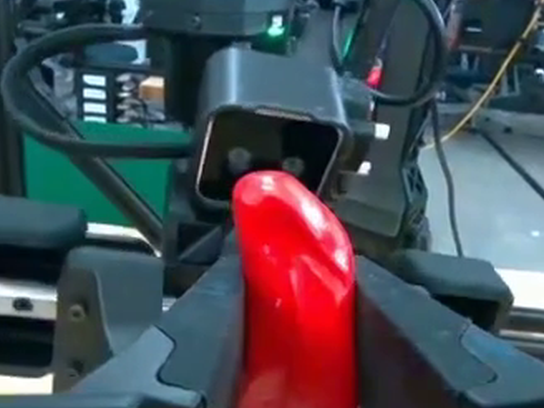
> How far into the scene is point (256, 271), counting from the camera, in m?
The distance between the lens and point (256, 271) is 0.095 meters.
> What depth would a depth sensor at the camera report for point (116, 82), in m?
The z-distance from the camera to point (116, 82) is 1.641 meters.
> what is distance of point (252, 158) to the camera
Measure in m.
From where the picture was taken, point (252, 158) is about 0.165 meters away.
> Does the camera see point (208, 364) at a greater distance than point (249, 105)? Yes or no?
no
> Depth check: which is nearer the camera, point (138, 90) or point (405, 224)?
The nearer to the camera, of point (138, 90) and point (405, 224), is point (405, 224).
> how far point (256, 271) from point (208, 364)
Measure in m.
The direct distance between point (256, 271) and point (208, 364) works out to 0.032 meters.
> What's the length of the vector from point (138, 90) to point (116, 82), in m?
The actual distance between point (138, 90) and point (116, 82) is close to 0.174 meters.
